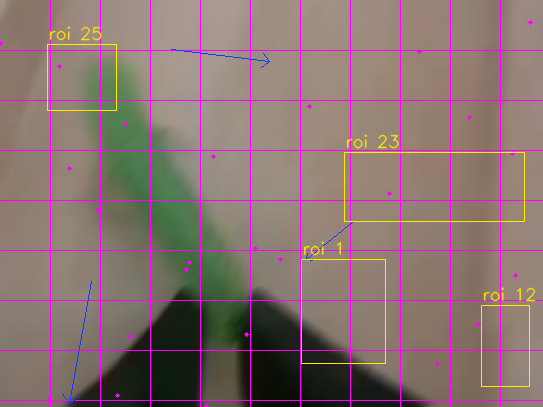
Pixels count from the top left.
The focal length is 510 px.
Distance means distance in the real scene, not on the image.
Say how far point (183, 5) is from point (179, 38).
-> 10 mm.
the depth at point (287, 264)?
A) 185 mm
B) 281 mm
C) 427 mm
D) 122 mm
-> D
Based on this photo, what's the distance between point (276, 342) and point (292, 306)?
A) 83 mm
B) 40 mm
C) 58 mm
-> B
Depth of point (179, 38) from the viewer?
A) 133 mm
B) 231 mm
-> A
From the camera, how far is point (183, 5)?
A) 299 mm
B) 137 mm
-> B
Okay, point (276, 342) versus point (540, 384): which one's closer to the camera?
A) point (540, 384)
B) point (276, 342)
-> B
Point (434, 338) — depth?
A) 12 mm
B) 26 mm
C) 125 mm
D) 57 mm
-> C
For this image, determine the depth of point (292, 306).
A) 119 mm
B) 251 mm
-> A
